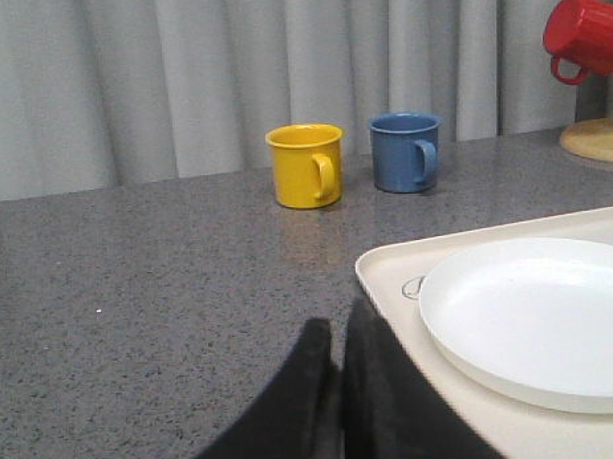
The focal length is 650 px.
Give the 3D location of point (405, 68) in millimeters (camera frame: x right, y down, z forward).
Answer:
(116, -190, 758)

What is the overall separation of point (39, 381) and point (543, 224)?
39.8cm

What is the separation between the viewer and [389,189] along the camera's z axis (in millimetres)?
669

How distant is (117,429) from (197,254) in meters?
0.218

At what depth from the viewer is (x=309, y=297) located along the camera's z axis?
1.578ft

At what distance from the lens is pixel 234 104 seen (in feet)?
2.451

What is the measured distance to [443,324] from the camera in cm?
42.1

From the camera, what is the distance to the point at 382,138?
0.650 metres

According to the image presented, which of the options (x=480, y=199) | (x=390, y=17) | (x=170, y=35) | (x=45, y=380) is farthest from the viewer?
(x=390, y=17)

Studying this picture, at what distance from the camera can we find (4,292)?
53.2 cm

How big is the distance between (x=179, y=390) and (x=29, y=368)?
10.7 cm

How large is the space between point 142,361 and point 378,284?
175 millimetres

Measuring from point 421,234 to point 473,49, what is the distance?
1.041 feet

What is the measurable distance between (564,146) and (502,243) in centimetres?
32.6

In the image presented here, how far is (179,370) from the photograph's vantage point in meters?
0.412

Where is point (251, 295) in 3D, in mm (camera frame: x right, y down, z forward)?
(-41, 49, 493)

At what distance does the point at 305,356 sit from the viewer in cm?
10.1

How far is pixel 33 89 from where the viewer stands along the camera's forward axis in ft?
2.280

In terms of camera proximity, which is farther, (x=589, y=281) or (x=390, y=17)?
(x=390, y=17)

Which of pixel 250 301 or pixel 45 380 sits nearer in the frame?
pixel 45 380

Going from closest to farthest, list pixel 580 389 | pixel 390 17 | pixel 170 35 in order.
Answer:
1. pixel 580 389
2. pixel 170 35
3. pixel 390 17

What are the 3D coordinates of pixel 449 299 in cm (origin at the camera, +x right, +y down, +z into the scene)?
(9.9, 4.8, 44.7)

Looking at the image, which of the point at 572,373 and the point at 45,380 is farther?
the point at 45,380
